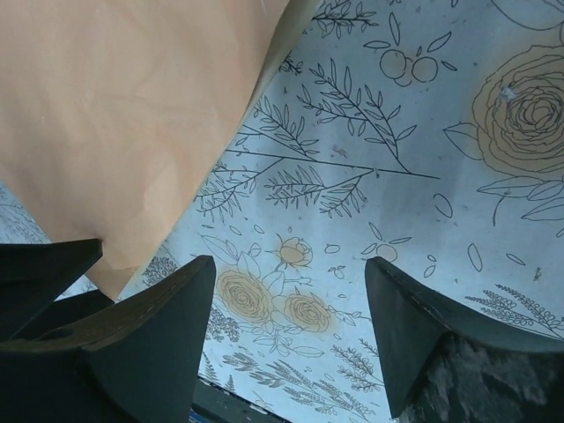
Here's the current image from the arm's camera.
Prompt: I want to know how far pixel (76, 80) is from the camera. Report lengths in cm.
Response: Approximately 20.5 cm

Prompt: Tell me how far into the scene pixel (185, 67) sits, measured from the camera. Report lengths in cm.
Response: Approximately 16.6 cm

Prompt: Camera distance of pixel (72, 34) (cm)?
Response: Approximately 18.8 cm

